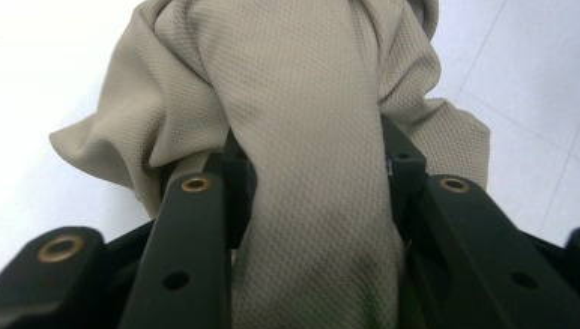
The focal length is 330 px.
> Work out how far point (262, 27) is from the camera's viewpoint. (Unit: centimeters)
9
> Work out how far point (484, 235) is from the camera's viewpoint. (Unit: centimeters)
6
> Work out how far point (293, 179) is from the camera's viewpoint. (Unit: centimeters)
8
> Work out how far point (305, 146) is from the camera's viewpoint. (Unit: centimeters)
9
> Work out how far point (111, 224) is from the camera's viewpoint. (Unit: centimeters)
20
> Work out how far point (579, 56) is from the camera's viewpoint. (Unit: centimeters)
26
